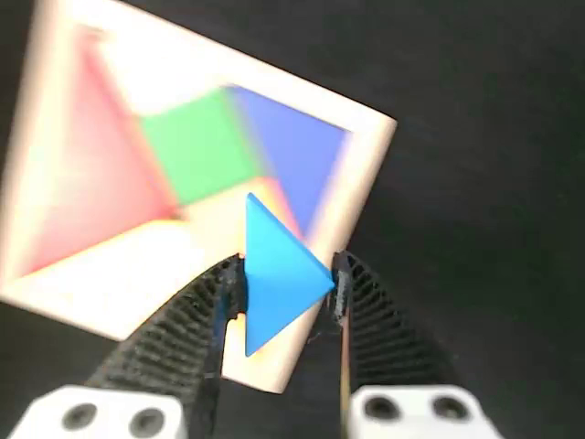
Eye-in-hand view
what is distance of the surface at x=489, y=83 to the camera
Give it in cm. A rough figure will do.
16
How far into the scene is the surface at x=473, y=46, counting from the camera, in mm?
158
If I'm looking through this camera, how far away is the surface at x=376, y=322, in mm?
99
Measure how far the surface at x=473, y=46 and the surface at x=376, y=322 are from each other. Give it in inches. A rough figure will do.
5
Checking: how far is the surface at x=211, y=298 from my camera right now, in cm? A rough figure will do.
11
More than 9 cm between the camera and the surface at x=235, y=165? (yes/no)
Yes.
